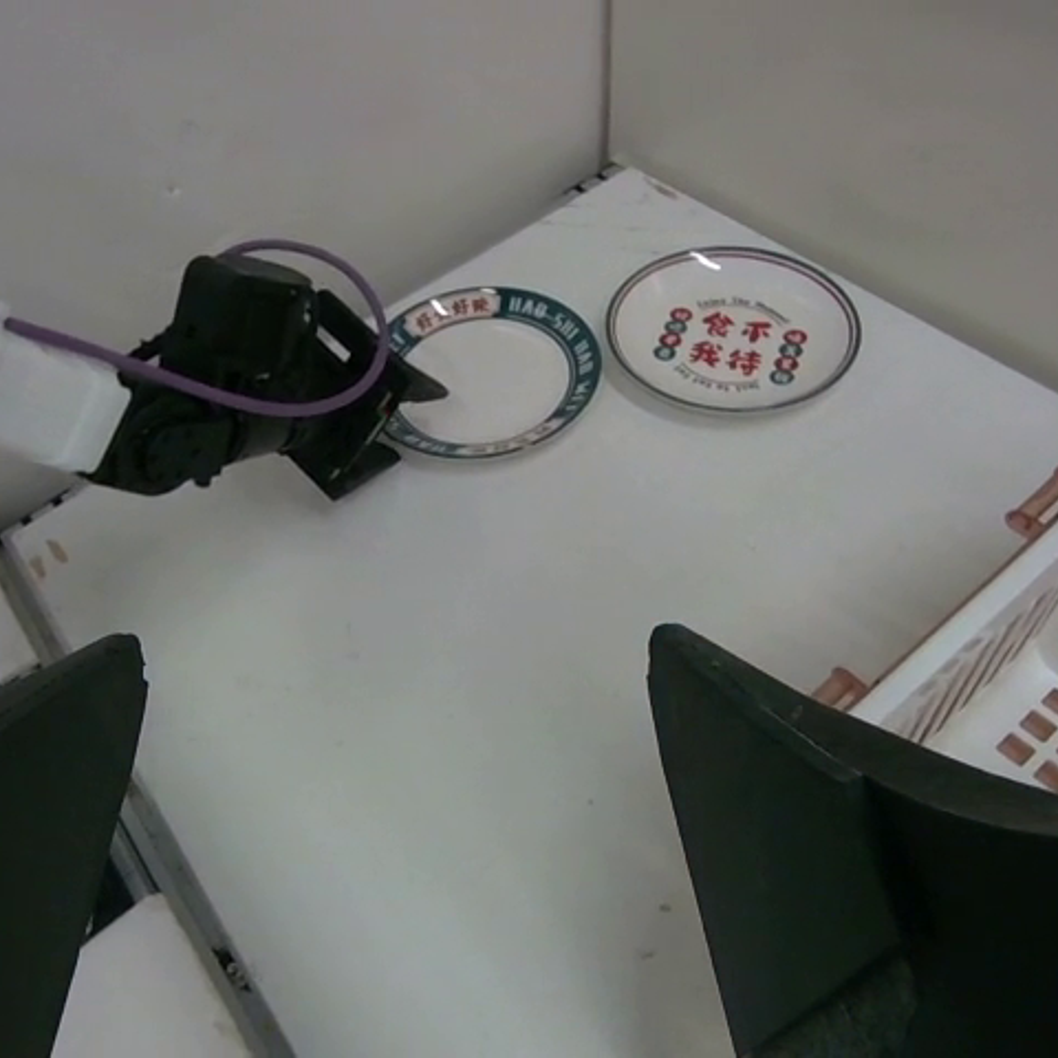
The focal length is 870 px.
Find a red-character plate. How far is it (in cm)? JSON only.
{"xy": [726, 329], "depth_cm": 72.2}
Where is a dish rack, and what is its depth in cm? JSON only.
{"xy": [1017, 688], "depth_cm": 50.9}
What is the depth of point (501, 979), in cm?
47.0
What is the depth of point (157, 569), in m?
0.67
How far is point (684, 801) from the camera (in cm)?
12.9
